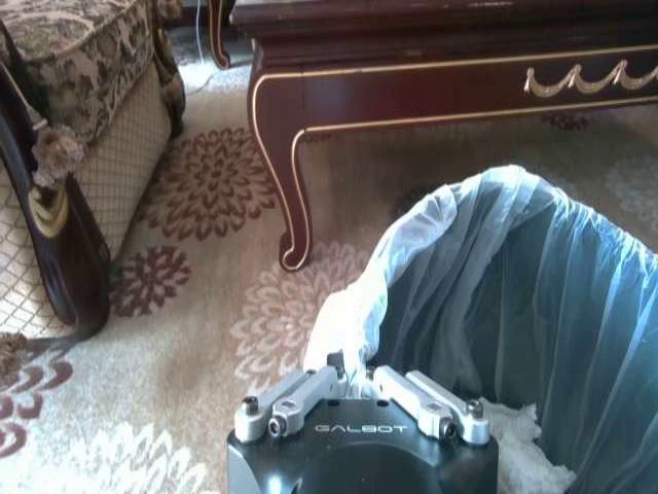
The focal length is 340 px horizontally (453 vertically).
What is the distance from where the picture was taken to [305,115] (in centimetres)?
74.3

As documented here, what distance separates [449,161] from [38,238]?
1224 millimetres

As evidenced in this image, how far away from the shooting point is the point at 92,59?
782mm

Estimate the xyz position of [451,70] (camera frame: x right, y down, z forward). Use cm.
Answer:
(26.2, -29.5, 73.3)

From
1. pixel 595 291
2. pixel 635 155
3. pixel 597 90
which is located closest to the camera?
pixel 595 291

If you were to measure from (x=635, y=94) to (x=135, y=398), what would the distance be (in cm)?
129.3

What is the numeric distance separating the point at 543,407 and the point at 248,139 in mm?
1308

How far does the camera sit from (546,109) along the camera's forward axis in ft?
2.628

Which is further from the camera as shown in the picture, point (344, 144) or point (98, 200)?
point (344, 144)

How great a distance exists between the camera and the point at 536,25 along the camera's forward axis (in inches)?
27.59

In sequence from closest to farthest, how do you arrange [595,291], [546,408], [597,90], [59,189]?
[595,291], [546,408], [59,189], [597,90]

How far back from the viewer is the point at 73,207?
742 mm

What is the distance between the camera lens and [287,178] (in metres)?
0.813

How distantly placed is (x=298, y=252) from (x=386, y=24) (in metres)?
0.479

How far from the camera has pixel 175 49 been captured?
6.499 ft

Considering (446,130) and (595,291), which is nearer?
(595,291)

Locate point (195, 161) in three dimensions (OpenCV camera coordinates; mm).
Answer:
(-533, -257, 1299)

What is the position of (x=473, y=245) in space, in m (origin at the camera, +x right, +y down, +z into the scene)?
(0.101, -0.002, 0.239)

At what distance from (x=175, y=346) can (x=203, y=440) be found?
0.216m

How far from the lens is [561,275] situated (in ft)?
0.768

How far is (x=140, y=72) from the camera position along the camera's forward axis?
3.385 feet

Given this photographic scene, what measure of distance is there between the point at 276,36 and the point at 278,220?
0.499 m
